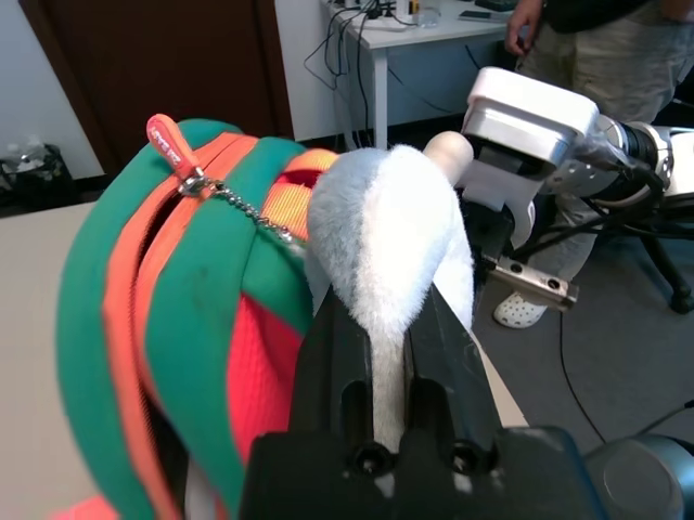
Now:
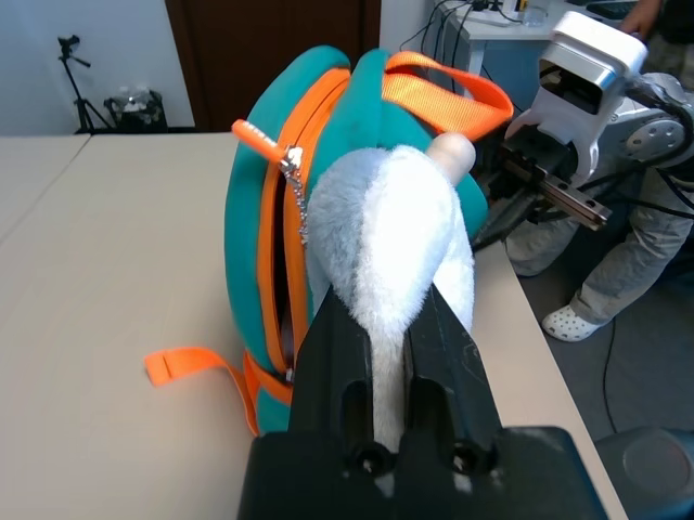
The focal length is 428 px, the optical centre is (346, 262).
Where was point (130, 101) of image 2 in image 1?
[23, 159]
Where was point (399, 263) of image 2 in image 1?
moved
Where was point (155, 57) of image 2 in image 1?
[43, 108]
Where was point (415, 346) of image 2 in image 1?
on the gripper
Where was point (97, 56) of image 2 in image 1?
out of view
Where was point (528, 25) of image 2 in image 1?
[424, 27]
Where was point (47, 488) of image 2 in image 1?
out of view
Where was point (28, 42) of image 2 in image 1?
out of view
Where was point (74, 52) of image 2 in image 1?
out of view
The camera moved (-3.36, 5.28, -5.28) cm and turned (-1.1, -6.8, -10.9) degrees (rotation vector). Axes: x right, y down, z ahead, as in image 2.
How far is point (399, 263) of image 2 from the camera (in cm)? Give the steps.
Match in image 1: it moved, so can't triangulate
Depth ≈ 10.2 cm
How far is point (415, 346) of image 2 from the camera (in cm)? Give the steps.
Match in image 1: it moves with the camera, so can't triangulate
Depth ≈ 8.9 cm
